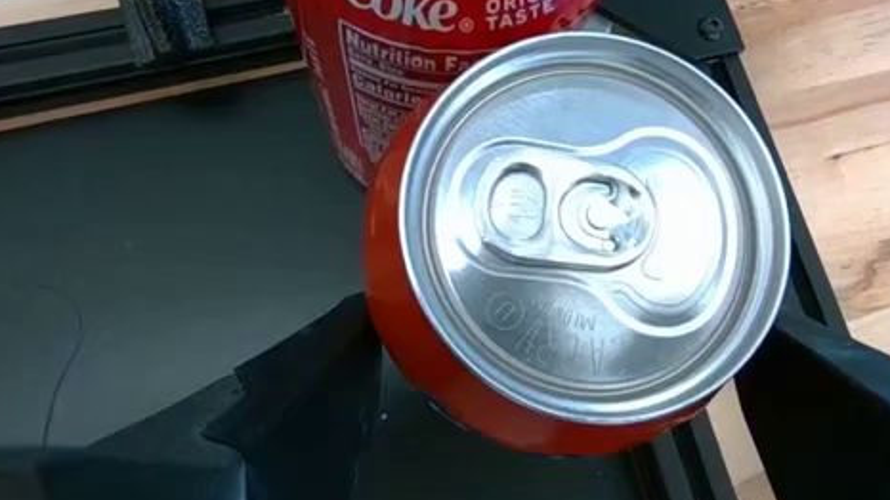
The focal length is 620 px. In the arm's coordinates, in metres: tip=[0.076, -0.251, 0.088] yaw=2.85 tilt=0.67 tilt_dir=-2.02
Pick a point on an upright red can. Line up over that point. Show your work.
Upright red can: at (581, 235)
Spot straight below the gripper: (548, 322)
Offset right in the image ~ -0.002 m
Offset up in the image ~ 0.007 m
Image right, in the arm's axes = (cos(yaw), sin(yaw)) = (cos(2.85), sin(2.85)) = (-0.958, 0.287)
Image up, in the arm's axes = (-sin(yaw), cos(yaw)) = (-0.287, -0.958)
Move = offset right * image right + offset up * image up = -0.002 * (-0.958, 0.287) + 0.007 * (-0.287, -0.958) = (0.000, -0.007) m
Goal = tip + move = (0.076, -0.251) + (0.000, -0.007) = (0.076, -0.258) m
Distance to move = sqrt(0.000**2 + (-0.007)**2) = 0.007 m
Already lined up (within 0.02 m)? 0.007 < 0.02, so yes
